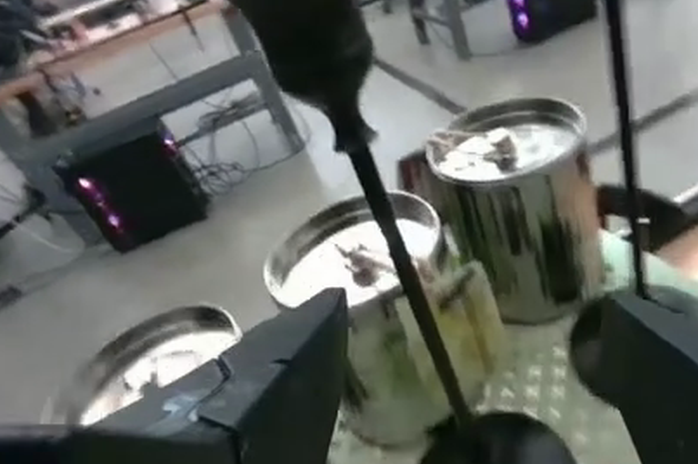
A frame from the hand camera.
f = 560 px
The silver cups near (522, 208) is to the right of the end effector, true?
Answer: Yep
